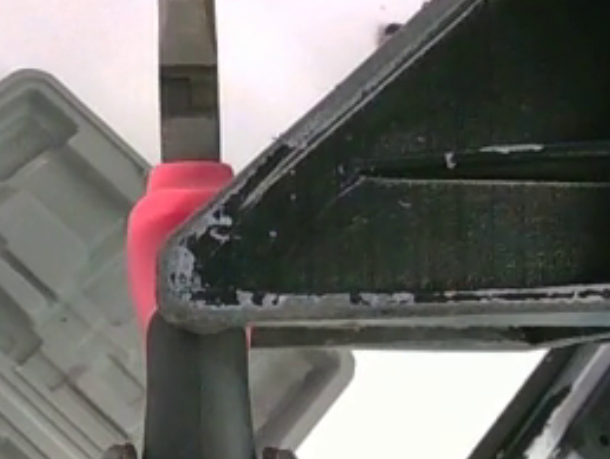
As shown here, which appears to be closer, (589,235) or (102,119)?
(589,235)

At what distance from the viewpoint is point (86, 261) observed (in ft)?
1.257

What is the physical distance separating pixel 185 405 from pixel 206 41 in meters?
0.064

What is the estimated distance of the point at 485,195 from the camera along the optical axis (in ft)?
0.467

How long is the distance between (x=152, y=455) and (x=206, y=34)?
2.87 inches

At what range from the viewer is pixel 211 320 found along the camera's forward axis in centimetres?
13.3

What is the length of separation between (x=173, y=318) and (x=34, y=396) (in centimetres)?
22.2

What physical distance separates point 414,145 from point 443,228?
1.3 cm

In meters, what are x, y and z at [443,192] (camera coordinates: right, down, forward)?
(0.020, -0.005, 0.142)

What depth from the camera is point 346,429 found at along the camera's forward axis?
415 millimetres

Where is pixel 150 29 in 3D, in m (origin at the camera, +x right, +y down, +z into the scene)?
(-0.081, -0.103, 0.491)

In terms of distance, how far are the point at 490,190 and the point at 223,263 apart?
0.136 ft

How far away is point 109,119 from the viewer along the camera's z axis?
44.9cm

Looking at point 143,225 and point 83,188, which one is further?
point 83,188

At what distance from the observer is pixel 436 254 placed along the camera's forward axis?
14.0cm

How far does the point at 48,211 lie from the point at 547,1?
278mm

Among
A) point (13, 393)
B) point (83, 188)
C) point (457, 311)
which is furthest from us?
point (83, 188)

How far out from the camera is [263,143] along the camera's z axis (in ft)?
1.589

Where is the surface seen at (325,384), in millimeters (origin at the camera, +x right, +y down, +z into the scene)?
(8, 67, 394)

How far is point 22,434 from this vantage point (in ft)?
1.067

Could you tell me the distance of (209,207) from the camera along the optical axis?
5.38 inches

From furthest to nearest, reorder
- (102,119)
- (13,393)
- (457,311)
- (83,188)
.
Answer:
(102,119)
(83,188)
(13,393)
(457,311)
